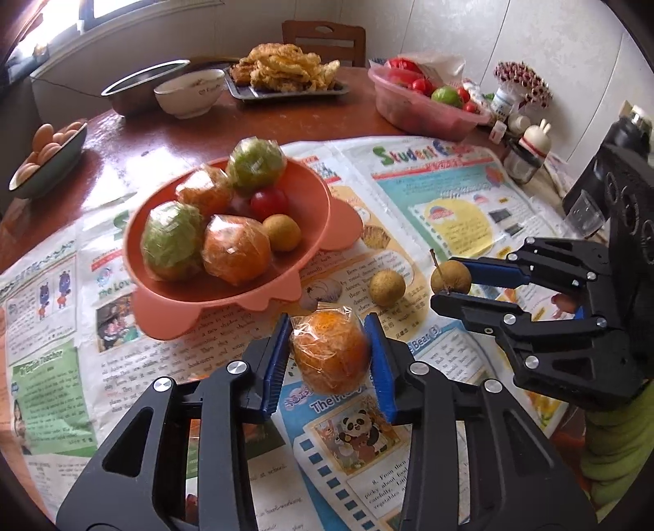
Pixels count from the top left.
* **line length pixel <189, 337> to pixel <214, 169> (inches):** 4.8
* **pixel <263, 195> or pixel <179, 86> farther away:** pixel <179, 86>
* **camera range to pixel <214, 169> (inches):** 6.7
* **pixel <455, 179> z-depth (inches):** 10.8
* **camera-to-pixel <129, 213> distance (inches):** 6.8
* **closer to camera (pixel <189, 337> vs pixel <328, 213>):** pixel <189, 337>
